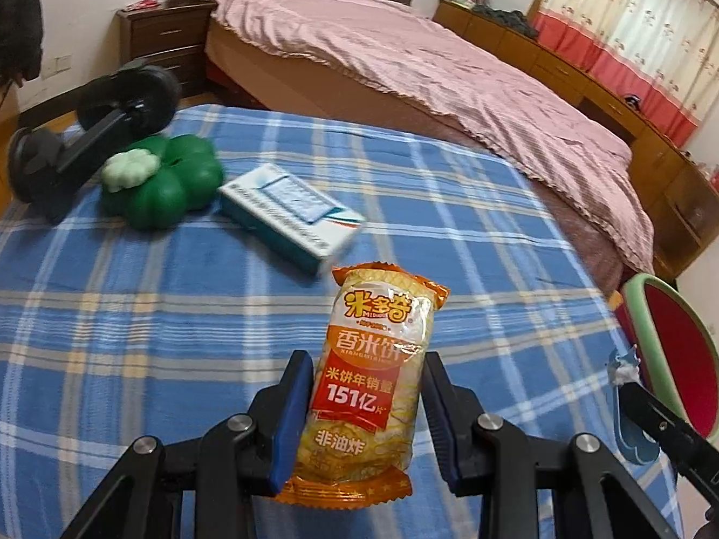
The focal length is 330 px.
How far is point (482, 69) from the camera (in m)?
1.266
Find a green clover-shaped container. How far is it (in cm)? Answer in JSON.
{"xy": [189, 175], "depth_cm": 19.0}
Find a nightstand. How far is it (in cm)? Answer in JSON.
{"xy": [168, 35], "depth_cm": 100.1}
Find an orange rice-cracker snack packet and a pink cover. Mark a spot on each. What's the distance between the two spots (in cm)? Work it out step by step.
Orange rice-cracker snack packet: at (354, 455), depth ≈ 9.2 cm
Pink cover: at (399, 62), depth ≈ 84.8 cm
Difference across the image ≈ 69.9 cm
Depth difference = 84.8 - 9.2 = 75.6 cm
Distance = √(difference across the image² + depth difference²) = √(69.9² + 75.6²) = 103.0 cm
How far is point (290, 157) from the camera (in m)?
0.269
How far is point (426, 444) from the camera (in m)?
0.153
